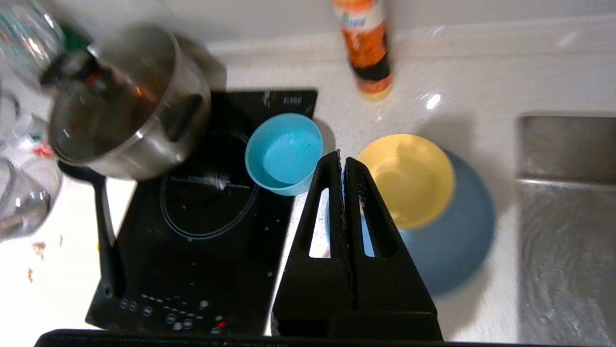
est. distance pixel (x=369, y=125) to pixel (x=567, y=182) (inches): 10.0
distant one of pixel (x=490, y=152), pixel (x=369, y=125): pixel (x=369, y=125)
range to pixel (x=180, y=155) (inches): 19.8
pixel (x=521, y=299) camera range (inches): 12.9
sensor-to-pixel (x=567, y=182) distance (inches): 14.5
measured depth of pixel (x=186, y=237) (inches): 19.1
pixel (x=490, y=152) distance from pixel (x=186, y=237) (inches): 17.9
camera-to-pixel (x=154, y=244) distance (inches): 19.5
